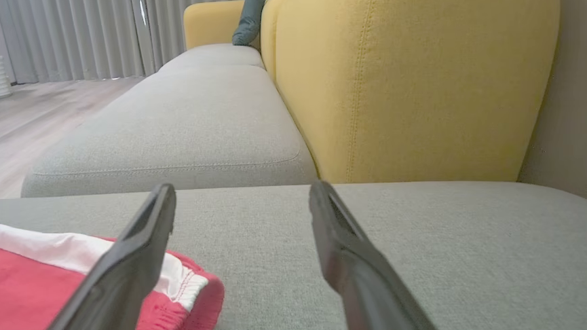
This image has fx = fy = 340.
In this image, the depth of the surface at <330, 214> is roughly 0.095 metres.
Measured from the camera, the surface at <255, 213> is 0.349 metres away.
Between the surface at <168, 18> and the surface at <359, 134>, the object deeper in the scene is the surface at <168, 18>.
